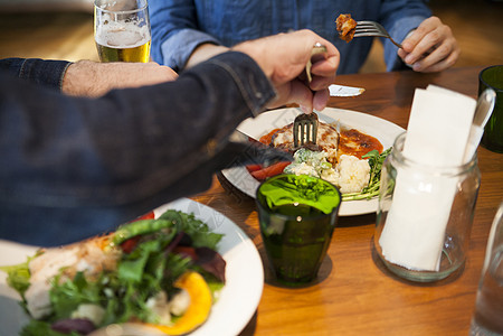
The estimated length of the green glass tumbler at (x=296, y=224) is 120 mm.
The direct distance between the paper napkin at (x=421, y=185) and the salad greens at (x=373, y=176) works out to 174 mm.
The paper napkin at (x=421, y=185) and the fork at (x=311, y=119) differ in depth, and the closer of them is the paper napkin.
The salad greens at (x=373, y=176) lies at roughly 1070 mm from the camera.
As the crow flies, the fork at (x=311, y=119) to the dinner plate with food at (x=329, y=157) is 63 mm.
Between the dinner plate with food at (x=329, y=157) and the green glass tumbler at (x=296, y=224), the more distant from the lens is the dinner plate with food.
